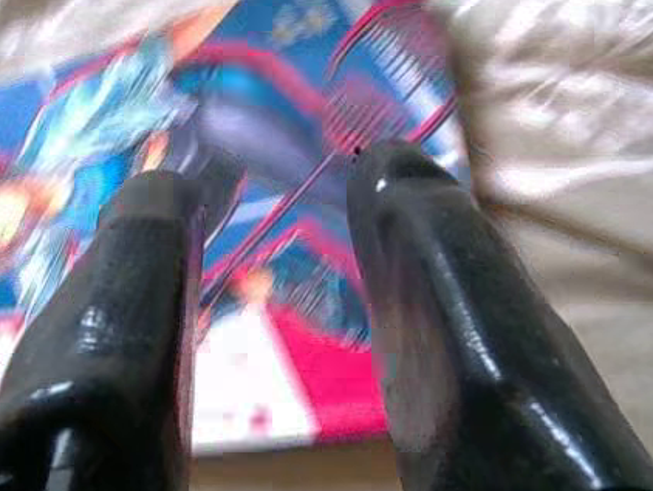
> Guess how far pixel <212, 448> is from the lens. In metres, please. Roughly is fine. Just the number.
0.18
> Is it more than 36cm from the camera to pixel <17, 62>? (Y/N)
N.
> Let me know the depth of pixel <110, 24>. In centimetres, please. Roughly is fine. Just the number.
25
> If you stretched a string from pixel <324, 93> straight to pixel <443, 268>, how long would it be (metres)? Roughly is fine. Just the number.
0.15
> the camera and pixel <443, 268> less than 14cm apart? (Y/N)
Y.
